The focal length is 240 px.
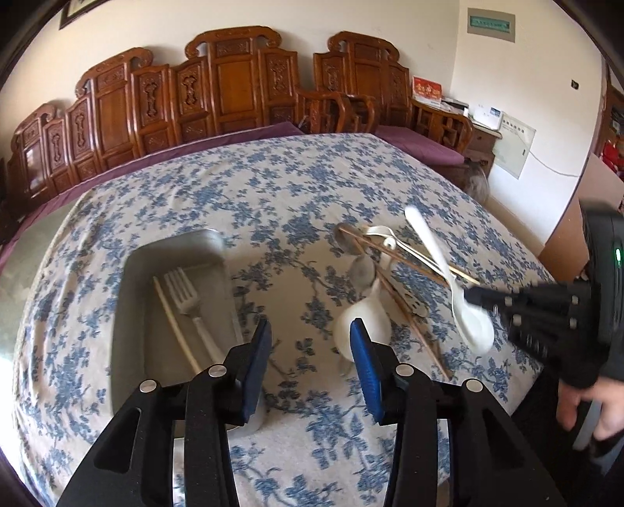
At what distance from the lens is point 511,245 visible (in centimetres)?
34.9

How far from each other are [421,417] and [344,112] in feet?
2.950

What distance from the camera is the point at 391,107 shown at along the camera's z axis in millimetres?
1278

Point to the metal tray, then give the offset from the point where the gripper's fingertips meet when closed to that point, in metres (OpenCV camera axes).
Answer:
(129, 312), offset (-0.187, 0.014, 0.060)

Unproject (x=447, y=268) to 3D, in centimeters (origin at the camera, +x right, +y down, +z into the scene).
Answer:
(12.8, 0.2, 20.0)

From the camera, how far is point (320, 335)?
0.228m

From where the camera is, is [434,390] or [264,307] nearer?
[434,390]

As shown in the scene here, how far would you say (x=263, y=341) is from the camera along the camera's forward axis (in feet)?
0.331

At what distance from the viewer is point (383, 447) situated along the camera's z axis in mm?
151

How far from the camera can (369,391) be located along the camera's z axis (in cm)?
7.5

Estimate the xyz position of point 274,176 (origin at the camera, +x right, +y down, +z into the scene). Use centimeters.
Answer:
(-7.5, -18.1, 45.8)

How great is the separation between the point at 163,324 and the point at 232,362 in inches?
7.62

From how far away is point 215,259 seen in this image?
27.4 cm

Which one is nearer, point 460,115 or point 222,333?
point 222,333

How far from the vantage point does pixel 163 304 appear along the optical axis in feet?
0.756

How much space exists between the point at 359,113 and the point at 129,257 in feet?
3.310

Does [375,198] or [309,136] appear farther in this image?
[309,136]

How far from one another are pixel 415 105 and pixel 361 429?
5.745 ft

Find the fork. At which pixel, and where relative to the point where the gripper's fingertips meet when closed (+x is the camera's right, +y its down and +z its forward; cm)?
(187,300), offset (-13.7, 0.5, 10.9)
